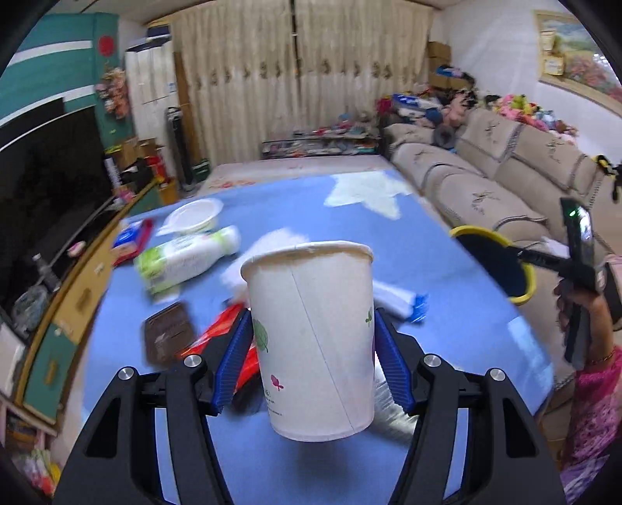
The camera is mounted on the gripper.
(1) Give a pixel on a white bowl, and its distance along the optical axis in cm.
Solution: (194,218), 35.6 centimetres
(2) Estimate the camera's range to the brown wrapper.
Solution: 22.0 centimetres.
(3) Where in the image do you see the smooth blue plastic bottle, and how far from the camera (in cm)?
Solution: Not visible.
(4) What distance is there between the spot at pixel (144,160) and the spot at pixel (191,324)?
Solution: 218.1 centimetres.
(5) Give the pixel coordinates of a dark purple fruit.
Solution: Not in the image.
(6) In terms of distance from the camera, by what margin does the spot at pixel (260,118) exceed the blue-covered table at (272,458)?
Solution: 223.9 centimetres.
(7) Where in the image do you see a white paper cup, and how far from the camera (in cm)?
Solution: (311,338), 8.9 centimetres
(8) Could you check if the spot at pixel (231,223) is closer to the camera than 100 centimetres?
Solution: Yep.
